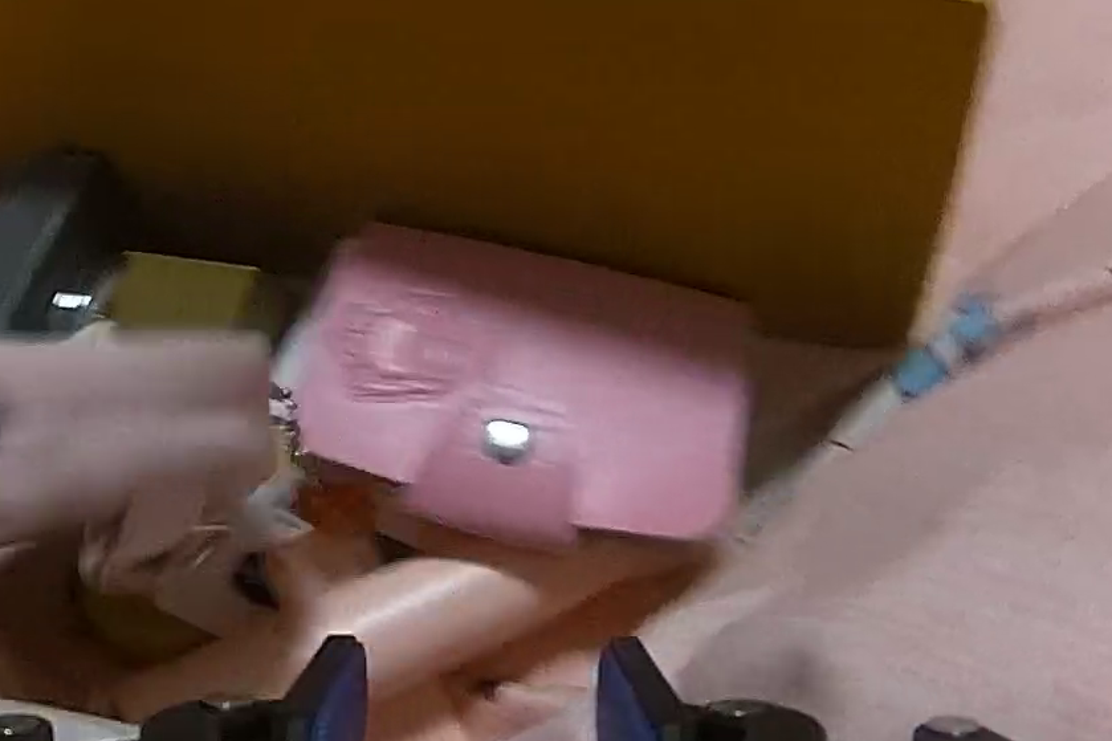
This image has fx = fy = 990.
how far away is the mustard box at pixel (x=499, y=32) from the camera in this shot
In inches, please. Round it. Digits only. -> 8
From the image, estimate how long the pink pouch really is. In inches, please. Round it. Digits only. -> 4
